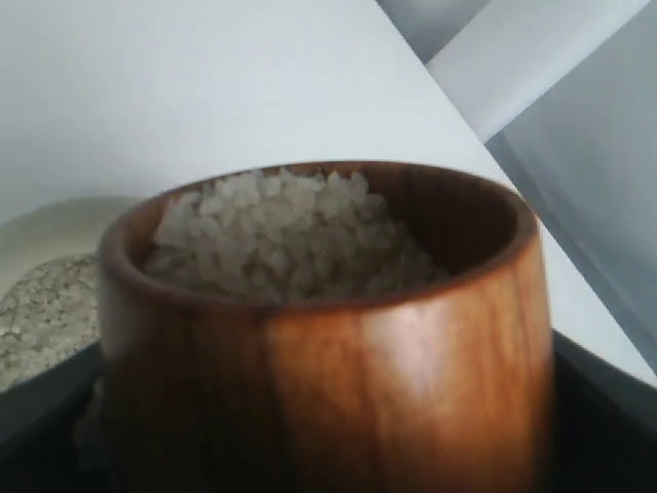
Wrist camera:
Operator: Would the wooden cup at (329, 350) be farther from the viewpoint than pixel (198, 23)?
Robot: nope
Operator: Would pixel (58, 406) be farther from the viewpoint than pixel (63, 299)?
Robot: nope
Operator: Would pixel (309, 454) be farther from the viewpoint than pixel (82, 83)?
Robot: nope
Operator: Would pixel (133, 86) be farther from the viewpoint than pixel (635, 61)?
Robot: nope
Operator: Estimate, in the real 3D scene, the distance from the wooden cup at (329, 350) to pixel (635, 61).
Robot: 37.3 centimetres
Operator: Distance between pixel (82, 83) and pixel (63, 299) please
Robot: 14.1 centimetres
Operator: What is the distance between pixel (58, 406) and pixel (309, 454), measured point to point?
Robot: 4.0 centimetres
